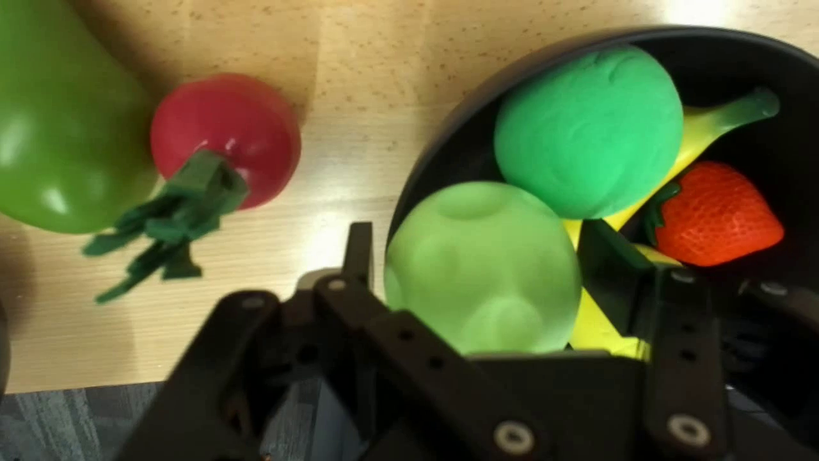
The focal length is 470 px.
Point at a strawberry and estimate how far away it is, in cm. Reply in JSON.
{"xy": [719, 215], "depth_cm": 19.0}
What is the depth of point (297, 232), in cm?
24.0
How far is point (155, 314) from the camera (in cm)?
27.2
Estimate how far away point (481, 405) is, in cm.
7.2
